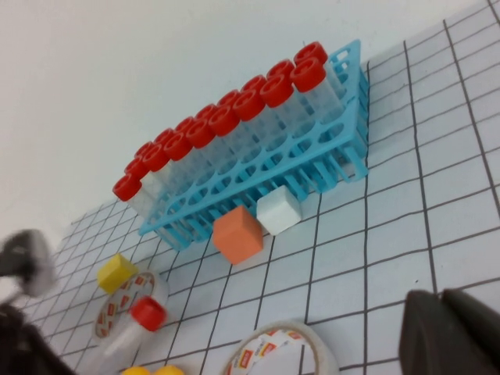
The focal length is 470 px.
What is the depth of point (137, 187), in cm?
48.7
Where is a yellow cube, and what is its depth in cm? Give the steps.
Pixel: (117, 270)
Edges: (100, 287), (128, 261)
Span in the image = sqrt((128 - 100)^2 + (287 - 261)^2) = 38 px
Actual span ≈ 4.0 cm
Depth = focal length * actual span / span in the image = 470 * 4.0 / 38 = 49.5 cm
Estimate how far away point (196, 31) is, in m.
0.59
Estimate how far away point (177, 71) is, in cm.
62.7
